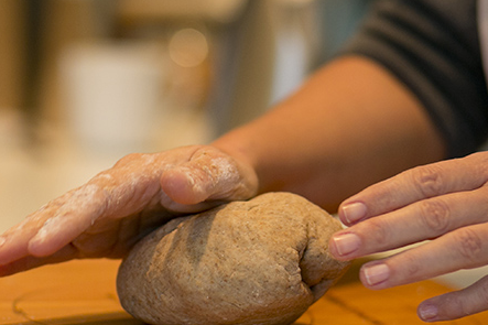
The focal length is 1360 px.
Quick check: width of the white mug in background at pixel 112,94?
around 0.09 meters
What's the distance to the white mug in background at pixel 112,94 from the camera position?
around 1.21 meters
